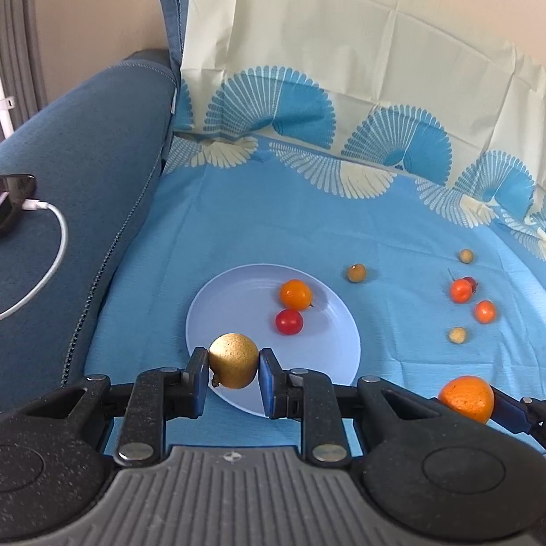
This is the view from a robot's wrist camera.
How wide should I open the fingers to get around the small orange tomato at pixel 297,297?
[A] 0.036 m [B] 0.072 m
[A]
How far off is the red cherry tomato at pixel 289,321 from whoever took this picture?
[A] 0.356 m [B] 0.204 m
[A]
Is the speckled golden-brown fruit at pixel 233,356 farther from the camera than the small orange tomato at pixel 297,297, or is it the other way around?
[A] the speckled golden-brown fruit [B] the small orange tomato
[B]
